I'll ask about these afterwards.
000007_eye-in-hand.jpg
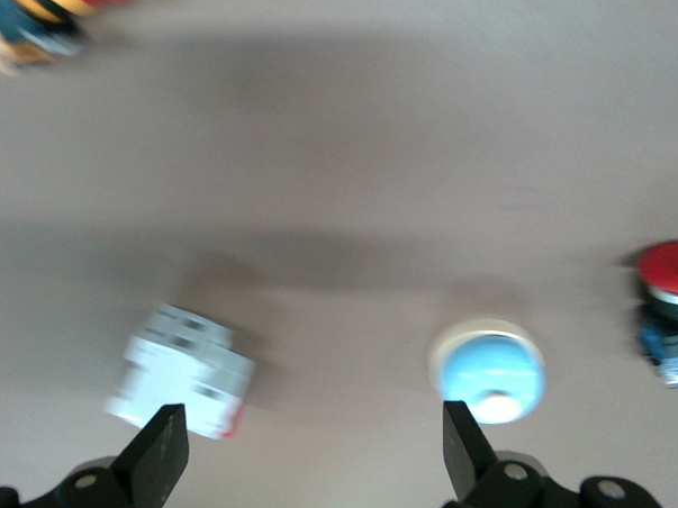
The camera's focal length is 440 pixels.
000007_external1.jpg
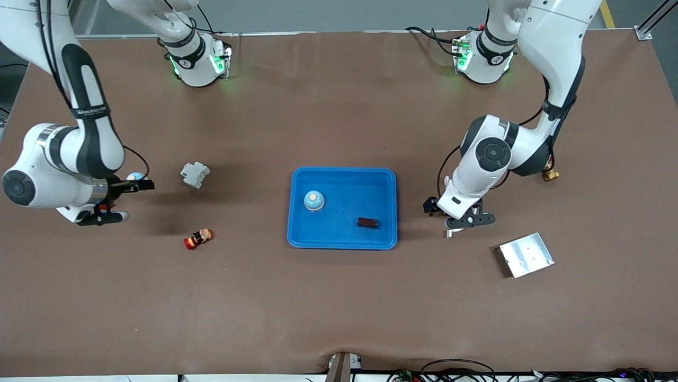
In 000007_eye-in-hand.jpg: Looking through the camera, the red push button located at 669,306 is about 22.3cm away.
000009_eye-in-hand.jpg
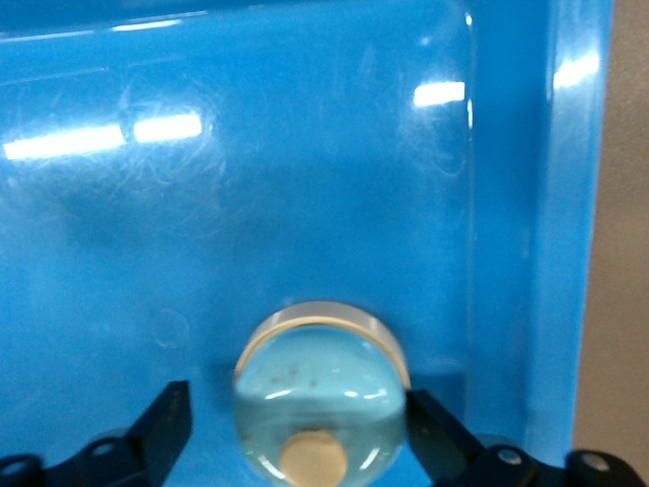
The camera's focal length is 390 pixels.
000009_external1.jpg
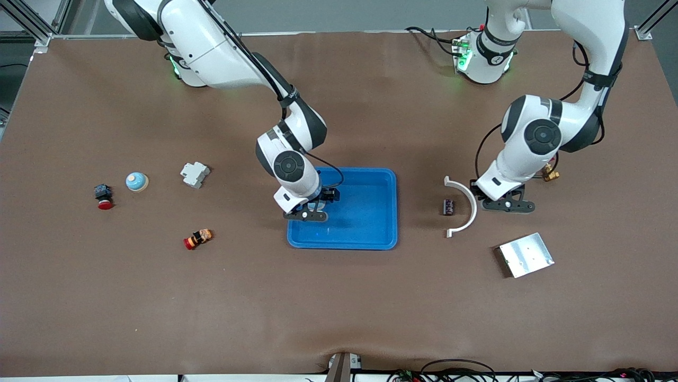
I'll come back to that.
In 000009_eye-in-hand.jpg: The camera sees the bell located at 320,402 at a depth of 11.6cm.
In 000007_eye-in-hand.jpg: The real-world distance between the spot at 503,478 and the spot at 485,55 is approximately 17.4cm.
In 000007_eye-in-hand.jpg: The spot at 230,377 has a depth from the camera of 27.0cm.
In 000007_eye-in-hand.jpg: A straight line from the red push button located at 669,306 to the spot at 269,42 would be 24.1cm long.
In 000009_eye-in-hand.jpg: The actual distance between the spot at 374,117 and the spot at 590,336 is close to 11.0cm.
